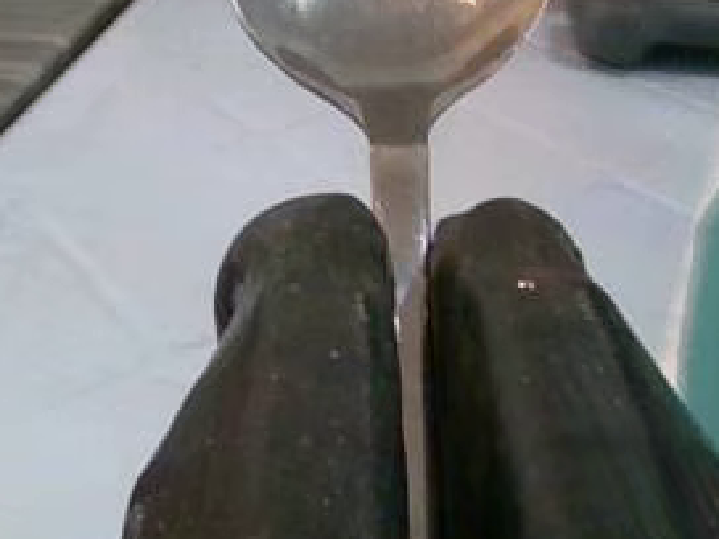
How much farther away does pixel (112, 215) sit than pixel (329, 474)? A rough figure will do.
Answer: Pixel (112, 215) is farther by 29 cm.
What's the depth to pixel (294, 384)? A rough figure will do.
Answer: Close to 7 cm.
How far is pixel (389, 178) from pixel (329, 474)? A rough figure will do.
Answer: ~6 cm
Measure how far pixel (400, 130) and pixel (151, 46) are from each other. A rough figure will do.
Answer: ~42 cm
Is the distance from the camera to pixel (151, 46) smaller than the distance from the camera to pixel (400, 130)? Reply YES or NO.
Answer: NO
So how far away from us is pixel (389, 178) in this picture? A rough figure will do.
Answer: Around 12 cm.
